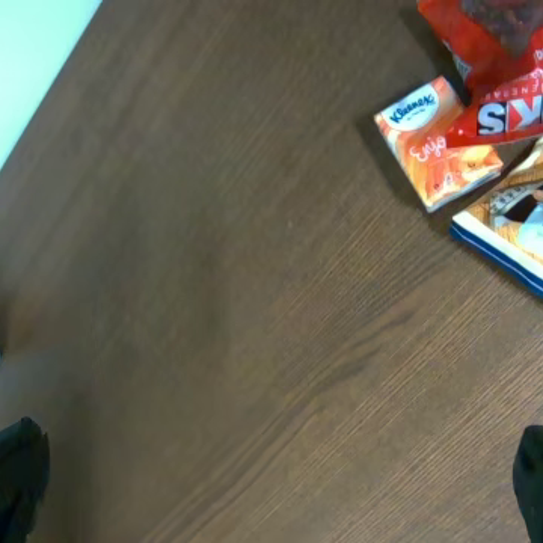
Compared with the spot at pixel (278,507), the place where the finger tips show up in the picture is higher.
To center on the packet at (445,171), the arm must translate right.
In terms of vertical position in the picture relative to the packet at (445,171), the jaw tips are further down.
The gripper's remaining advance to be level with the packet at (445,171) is 24 cm.
